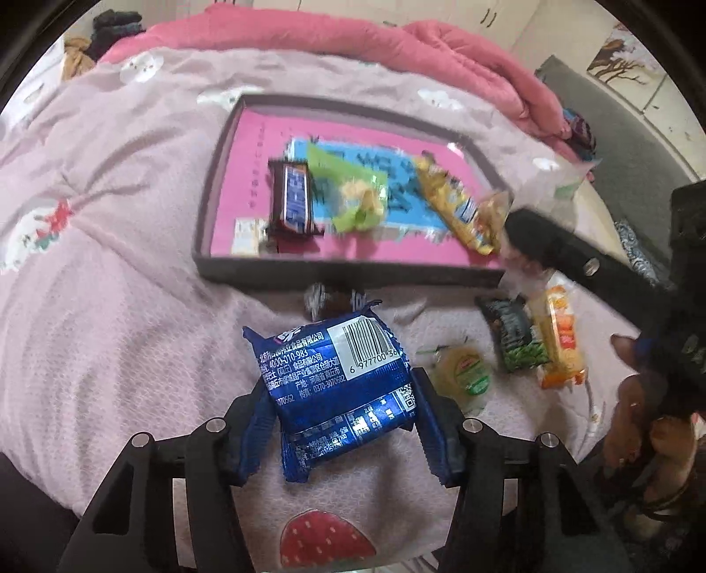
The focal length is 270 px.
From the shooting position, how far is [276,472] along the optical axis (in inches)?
4.55

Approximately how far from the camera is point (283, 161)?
0.191m

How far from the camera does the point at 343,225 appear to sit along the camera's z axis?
6.50 inches

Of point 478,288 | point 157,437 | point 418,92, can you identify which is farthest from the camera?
point 418,92

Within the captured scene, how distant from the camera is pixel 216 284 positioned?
140 mm

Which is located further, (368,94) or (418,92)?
(418,92)

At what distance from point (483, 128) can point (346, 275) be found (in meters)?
0.462

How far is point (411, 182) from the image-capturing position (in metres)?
0.246

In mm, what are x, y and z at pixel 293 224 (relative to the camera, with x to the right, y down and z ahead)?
(-34, -49, 166)

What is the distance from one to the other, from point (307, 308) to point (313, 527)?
128mm

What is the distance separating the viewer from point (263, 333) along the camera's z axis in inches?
5.58

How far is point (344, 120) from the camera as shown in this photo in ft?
0.869

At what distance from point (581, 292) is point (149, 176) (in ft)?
1.668

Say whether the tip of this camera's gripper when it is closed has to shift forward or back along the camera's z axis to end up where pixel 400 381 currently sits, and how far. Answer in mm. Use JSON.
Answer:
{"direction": "back", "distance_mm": 27}

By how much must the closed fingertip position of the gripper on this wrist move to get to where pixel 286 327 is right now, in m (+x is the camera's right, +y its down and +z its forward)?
(-0.033, -0.020, 0.016)

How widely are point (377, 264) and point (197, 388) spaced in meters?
0.119

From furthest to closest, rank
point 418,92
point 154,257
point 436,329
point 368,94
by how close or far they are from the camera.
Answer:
point 418,92 → point 368,94 → point 436,329 → point 154,257

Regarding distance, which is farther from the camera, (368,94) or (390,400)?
(368,94)

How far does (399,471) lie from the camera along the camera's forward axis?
13.1cm

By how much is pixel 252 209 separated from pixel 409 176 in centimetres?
16.1

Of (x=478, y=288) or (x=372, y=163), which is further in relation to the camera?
(x=372, y=163)

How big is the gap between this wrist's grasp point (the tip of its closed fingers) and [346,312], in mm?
34

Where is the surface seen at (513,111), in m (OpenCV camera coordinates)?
(0.575, -0.660, 0.636)

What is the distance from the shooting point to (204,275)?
5.26 inches

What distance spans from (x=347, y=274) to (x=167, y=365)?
0.370 feet

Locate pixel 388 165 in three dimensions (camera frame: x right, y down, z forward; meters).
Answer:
(0.041, -0.139, 0.250)

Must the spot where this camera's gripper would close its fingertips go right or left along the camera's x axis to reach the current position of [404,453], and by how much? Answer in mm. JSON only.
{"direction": "right", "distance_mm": 33}
